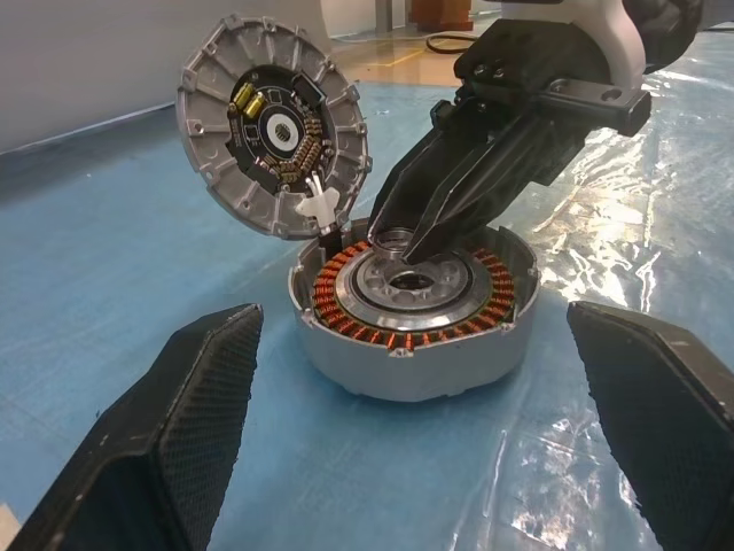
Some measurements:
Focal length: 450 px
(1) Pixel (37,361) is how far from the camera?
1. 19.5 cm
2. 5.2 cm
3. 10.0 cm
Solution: 1. 19.5 cm
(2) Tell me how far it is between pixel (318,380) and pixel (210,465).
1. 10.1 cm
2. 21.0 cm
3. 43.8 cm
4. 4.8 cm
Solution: 1. 10.1 cm
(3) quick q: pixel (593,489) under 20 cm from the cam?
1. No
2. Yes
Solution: 2. Yes
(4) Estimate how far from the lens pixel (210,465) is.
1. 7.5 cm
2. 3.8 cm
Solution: 1. 7.5 cm
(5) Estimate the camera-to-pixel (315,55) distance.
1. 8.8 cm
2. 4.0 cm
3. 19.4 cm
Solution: 3. 19.4 cm
